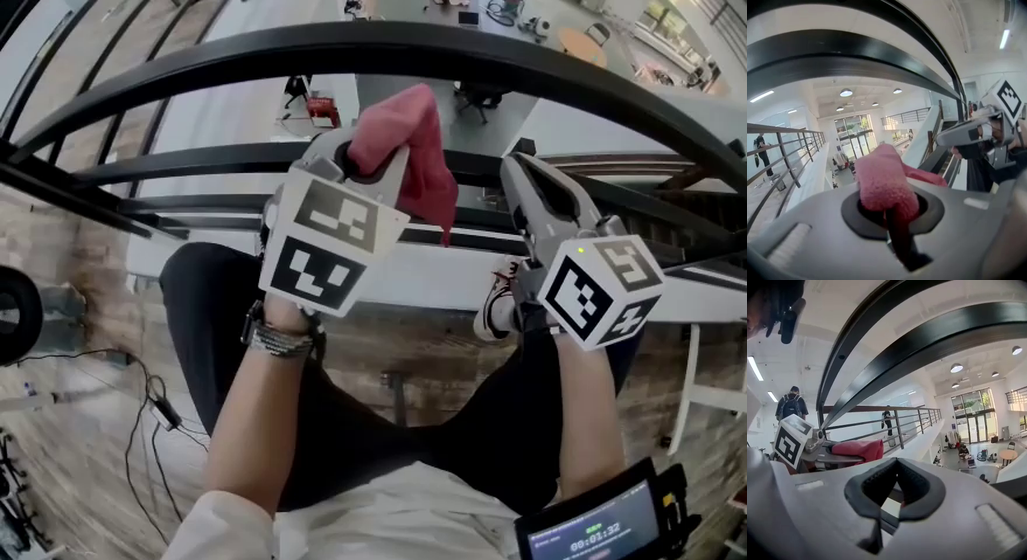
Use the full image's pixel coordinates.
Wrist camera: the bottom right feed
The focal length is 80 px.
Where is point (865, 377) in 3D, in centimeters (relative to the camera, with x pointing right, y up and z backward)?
(-3.6, 6.9, -12.4)

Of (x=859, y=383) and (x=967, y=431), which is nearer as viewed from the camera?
(x=859, y=383)

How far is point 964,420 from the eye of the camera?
4693mm

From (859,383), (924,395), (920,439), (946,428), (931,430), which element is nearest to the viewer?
(859,383)

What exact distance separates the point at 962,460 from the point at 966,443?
298.2cm

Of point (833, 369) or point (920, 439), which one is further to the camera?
point (920, 439)

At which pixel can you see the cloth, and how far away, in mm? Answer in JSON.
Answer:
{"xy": [856, 448], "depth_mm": 181}

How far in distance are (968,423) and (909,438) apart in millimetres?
6159

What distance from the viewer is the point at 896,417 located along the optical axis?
5.337 feet

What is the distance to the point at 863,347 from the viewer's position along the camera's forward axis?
1.270 metres

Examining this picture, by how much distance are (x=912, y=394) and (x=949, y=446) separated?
5.176 metres

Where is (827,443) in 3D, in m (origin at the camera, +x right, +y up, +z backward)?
(-0.158, -0.061, -0.195)

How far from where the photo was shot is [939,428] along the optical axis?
12.210 feet

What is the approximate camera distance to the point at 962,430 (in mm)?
4838

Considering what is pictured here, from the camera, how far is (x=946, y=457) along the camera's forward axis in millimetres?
4434

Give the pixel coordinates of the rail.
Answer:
[938, 335]

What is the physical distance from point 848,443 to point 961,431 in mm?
7502

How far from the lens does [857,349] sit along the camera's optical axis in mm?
1304

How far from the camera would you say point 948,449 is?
17.430ft
